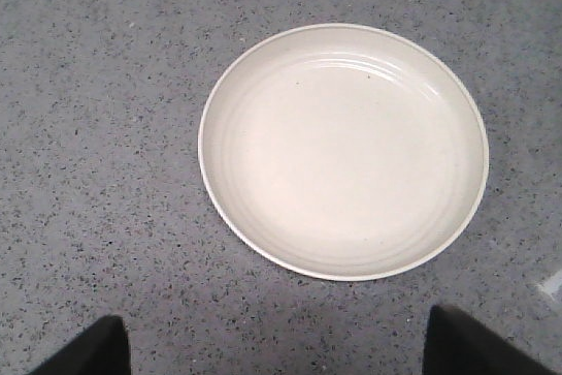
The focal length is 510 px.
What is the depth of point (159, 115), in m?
0.386
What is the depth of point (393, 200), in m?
0.352
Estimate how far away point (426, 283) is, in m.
0.338
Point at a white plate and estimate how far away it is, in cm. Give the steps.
Position in the image: (343, 154)
Edges: (199, 151), (487, 151)
Size in pixels = 487 − 199 = 288 px
True size ≈ 19.2 cm
Depth = focal length × true size ÷ size in pixels = 510 × 19.2 ÷ 288 = 34.0 cm
